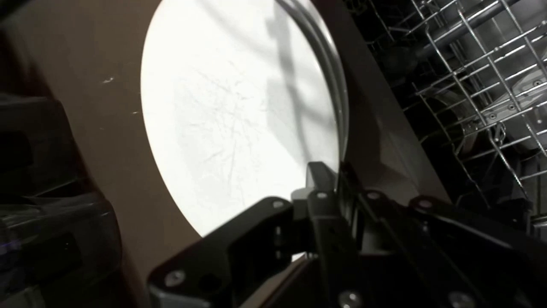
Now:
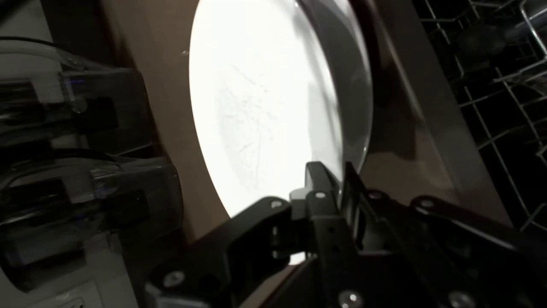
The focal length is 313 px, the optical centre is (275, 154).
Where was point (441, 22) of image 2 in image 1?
[367, 45]
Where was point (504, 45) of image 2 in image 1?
[417, 63]
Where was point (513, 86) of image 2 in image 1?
[426, 98]
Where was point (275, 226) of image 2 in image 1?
on the gripper
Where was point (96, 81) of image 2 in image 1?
[2, 112]
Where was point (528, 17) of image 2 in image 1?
[433, 40]
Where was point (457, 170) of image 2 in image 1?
[415, 172]
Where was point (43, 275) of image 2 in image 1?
out of view
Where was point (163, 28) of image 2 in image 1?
[89, 51]
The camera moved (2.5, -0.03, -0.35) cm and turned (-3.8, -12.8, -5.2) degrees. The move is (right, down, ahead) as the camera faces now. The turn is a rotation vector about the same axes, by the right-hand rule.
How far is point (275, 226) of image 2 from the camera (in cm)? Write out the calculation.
In image 1: it moves with the camera, so can't triangulate
Depth by eye ~ 11.6 cm
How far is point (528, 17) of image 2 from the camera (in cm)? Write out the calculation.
In image 1: (433, 40)
Lens distortion: small
Without the rotation = (433, 40) rotated by (3.8, 12.8, 5.2) degrees = (554, 16)
Parallax in x = 554 - 528 = 26 px
Pixels from centre = 554 - 275 = 279 px
Depth = (focal length * move right - pixels from centre * move ahead) / parallax = (313 * 2.5 - 279 * (-0.35)) / 26 = (782.5 - (-97.65)) / 26 = 880.15 / 26 = 33.9 cm
